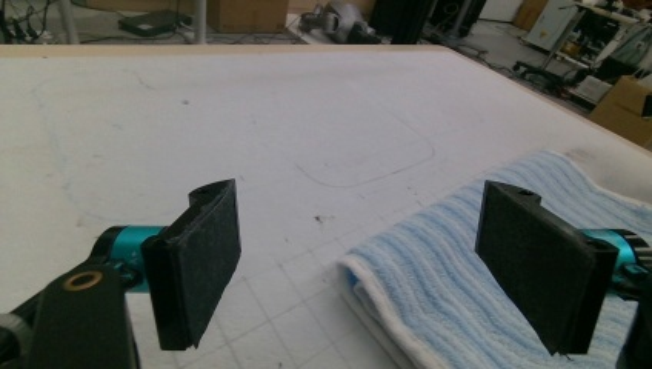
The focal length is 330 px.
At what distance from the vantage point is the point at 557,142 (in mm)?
406

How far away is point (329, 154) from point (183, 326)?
8.20 inches

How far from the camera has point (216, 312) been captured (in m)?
0.148

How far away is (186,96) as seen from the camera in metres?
0.283

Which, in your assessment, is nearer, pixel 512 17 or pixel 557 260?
pixel 557 260

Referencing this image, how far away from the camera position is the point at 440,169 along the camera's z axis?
0.288 metres

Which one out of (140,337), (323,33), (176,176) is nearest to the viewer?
(140,337)

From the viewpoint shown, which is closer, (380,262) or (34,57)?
(380,262)

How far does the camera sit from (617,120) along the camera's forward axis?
2286 mm

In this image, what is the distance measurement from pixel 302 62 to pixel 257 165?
21.6cm

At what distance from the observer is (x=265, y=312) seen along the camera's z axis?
0.154 meters

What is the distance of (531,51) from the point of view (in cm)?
364.6

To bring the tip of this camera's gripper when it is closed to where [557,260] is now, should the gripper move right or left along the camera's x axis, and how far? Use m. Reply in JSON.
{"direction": "right", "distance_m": 0.039}

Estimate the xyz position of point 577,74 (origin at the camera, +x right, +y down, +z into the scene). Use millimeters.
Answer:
(2273, -997, 2995)

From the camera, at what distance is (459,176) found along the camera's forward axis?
28.8 centimetres

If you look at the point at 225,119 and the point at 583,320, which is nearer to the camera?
the point at 583,320

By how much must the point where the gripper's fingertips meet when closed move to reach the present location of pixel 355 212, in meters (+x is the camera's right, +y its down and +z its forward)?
(0.010, 0.011, 0.107)

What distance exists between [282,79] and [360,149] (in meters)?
0.132

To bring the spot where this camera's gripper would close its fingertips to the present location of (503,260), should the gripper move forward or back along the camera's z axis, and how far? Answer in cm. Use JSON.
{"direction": "back", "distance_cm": 2.4}

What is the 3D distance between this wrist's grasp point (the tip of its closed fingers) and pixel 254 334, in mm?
78

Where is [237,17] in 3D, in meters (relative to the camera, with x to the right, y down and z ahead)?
(-0.597, -1.125, 2.237)

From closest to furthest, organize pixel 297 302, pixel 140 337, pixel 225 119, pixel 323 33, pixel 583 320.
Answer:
pixel 583 320
pixel 140 337
pixel 297 302
pixel 225 119
pixel 323 33

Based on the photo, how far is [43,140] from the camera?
20.3cm

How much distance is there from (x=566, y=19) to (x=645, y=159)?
398.6 cm

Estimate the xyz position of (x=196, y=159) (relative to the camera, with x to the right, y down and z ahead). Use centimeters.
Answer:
(-8.7, -1.7, 22.3)

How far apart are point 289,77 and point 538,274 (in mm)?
327

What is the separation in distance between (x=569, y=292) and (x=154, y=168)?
213mm
